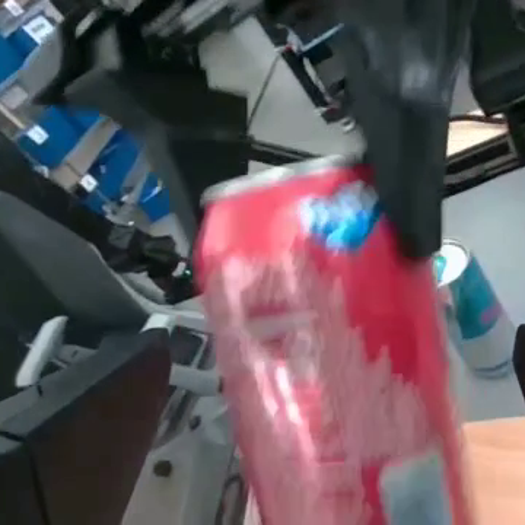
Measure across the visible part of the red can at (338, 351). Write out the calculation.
Physical size ≈ 5.8 cm
Endpoints: (222, 373), (442, 332)
Apparent size = sqrt((442 - 222)^2 + (373 - 332)^2) = 224 px
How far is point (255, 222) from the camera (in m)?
0.111
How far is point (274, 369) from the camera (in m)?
0.111
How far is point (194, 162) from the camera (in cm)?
15.5
